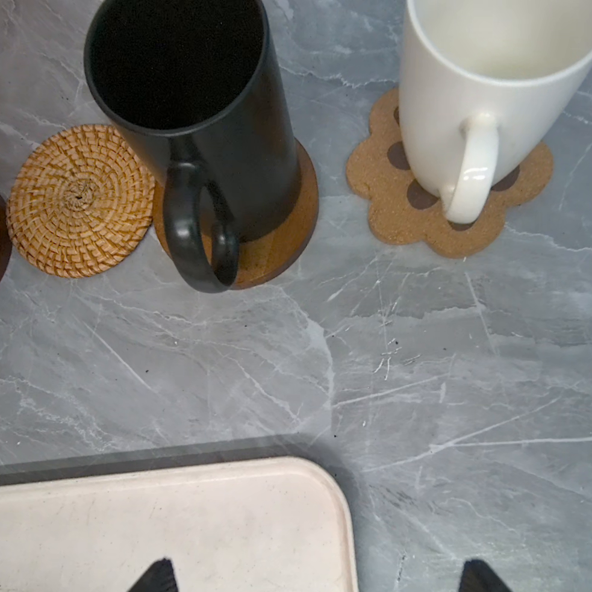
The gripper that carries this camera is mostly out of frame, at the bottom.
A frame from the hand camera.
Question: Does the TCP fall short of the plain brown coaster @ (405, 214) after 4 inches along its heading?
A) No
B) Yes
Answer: B

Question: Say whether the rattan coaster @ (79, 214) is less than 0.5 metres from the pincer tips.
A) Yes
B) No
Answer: A

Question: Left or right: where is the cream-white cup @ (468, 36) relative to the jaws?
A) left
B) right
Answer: B

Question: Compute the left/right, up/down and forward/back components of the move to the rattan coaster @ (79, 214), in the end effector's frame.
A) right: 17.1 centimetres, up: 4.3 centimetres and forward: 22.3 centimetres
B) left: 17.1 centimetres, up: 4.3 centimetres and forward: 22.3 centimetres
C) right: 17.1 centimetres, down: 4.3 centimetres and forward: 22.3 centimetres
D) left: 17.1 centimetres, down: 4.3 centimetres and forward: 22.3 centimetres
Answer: B

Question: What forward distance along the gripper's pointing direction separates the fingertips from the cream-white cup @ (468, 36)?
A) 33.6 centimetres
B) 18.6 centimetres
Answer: B

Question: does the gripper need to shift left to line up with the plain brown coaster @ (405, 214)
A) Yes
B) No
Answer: B

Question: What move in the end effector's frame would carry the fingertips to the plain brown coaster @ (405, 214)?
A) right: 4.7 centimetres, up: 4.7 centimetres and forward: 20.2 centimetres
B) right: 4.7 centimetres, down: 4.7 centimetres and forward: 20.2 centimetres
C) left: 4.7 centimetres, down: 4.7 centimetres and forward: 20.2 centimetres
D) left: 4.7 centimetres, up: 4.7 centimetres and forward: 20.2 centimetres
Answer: A

